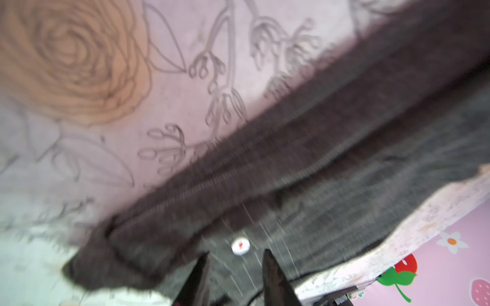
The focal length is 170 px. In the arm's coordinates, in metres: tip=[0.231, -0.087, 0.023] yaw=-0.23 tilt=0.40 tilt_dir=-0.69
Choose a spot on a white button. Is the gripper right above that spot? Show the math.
White button: pixel (240, 246)
Spot straight below the gripper: (233, 249)
Error right in the image ≈ 0.005 m
Error up in the image ≈ 0.000 m
Image right, in the arm's axes = (cos(yaw), sin(yaw)) = (cos(-0.23), sin(-0.23)) = (0.974, -0.228)
Image up, in the arm's axes = (-sin(yaw), cos(yaw)) = (0.228, 0.974)
Move = error right × image right + error up × image up = 0.005 × (0.974, -0.228) + 0.000 × (0.228, 0.974) = (0.005, -0.001) m
Target = tip + move = (0.231, -0.087) + (0.005, -0.001) = (0.236, -0.088) m
Distance to move = √(0.005² + (-0.001)²) = 0.005 m
Lined up (within 0.02 m)? 0.005 < 0.02, so yes
